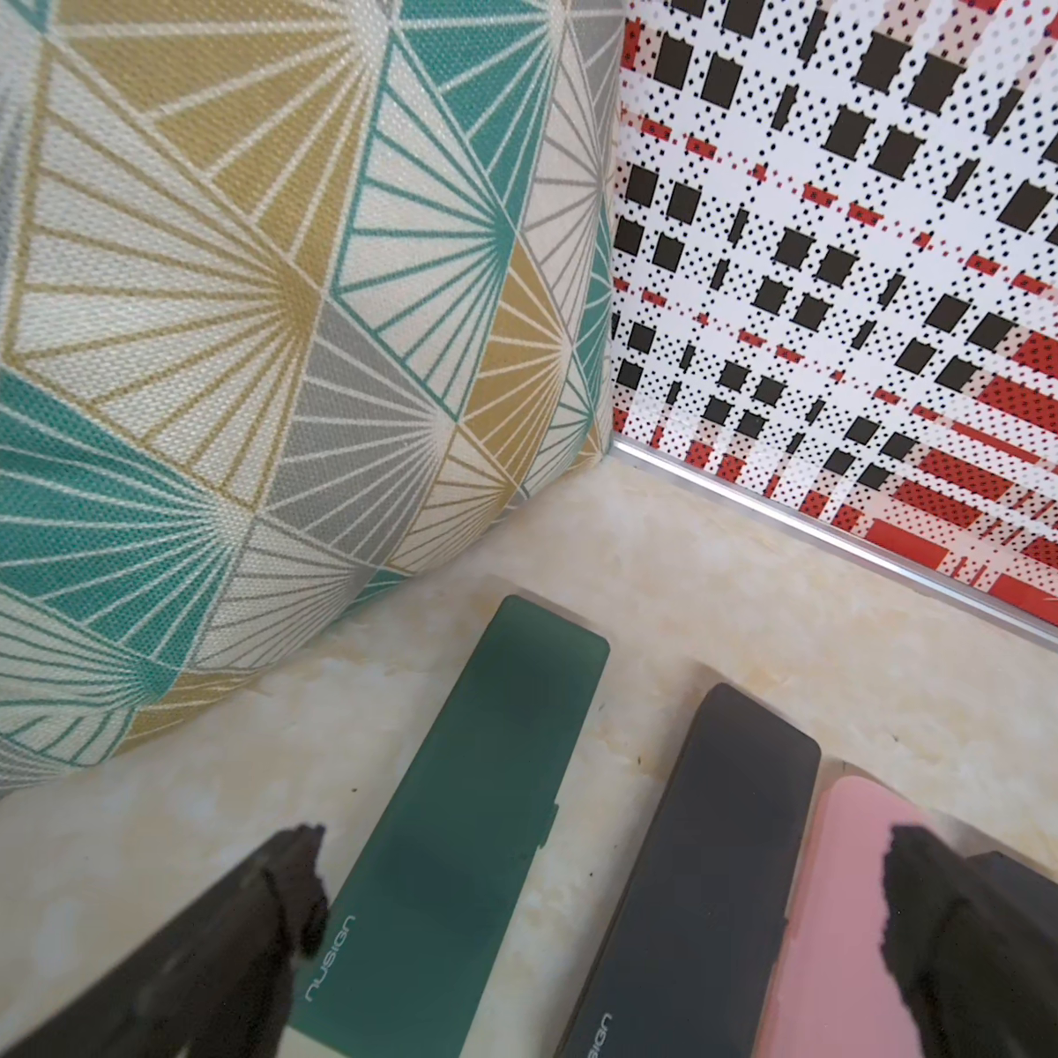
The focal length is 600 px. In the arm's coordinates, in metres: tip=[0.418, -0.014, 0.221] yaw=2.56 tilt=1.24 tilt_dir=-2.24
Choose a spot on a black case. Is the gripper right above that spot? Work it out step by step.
Black case: pixel (673, 994)
Spot straight below the gripper: (473, 1013)
Gap right in the image ~ 0.080 m
Gap up in the image ~ 0.008 m
Image right, in the arm's axes = (cos(yaw), sin(yaw)) = (cos(2.56), sin(2.56)) = (-0.836, 0.549)
Image up, in the arm's axes = (-sin(yaw), cos(yaw)) = (-0.549, -0.836)
Move = gap right * image right + gap up * image up = 0.080 * (-0.836, 0.549) + 0.008 * (-0.549, -0.836) = (-0.071, 0.037) m
Goal = tip + move = (0.418, -0.014) + (-0.071, 0.037) = (0.347, 0.023) m
Length of the move = sqrt((-0.071)**2 + 0.037**2) = 0.080 m
Lined up (within 0.02 m)? 0.080 >= 0.02, so no
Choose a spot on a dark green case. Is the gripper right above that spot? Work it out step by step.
Dark green case: pixel (426, 901)
Spot straight below the gripper: (473, 1013)
Gap right in the image ~ -0.025 m
Gap up in the image ~ 0.034 m
Image right, in the arm's axes = (cos(yaw), sin(yaw)) = (cos(2.56), sin(2.56)) = (-0.836, 0.549)
Image up, in the arm's axes = (-sin(yaw), cos(yaw)) = (-0.549, -0.836)
Move = gap right * image right + gap up * image up = -0.025 * (-0.836, 0.549) + 0.034 * (-0.549, -0.836) = (0.002, -0.042) m
Goal = tip + move = (0.418, -0.014) + (0.002, -0.042) = (0.420, -0.056) m
Length of the move = sqrt(0.002**2 + (-0.042)**2) = 0.042 m
Lined up (within 0.02 m)? 0.042 >= 0.02, so no
